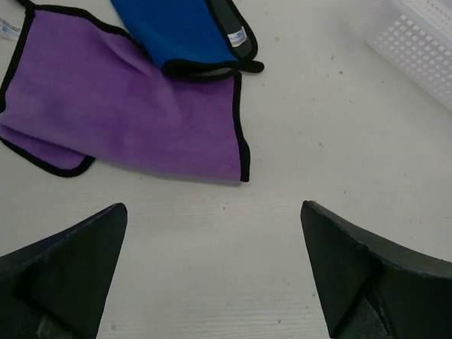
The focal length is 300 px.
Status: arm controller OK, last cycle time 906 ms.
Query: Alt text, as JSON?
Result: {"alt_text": "Purple and blue cloths with black edging on a pale surface, near a white perforated container and two dark gripper fingers"}
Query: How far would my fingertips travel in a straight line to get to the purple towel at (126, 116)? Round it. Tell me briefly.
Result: approx 24 centimetres
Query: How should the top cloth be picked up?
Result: Pinch a single edge or corner gently, so that the cloth beneath it isn't dragged along.
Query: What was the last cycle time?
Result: The last cycle time was 906 ms.
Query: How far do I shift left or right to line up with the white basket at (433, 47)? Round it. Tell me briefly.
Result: 27 centimetres right, more or less.
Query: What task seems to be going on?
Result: The gripper seems to be about to pick up or fold cloths, though it isn't holding anything yet.
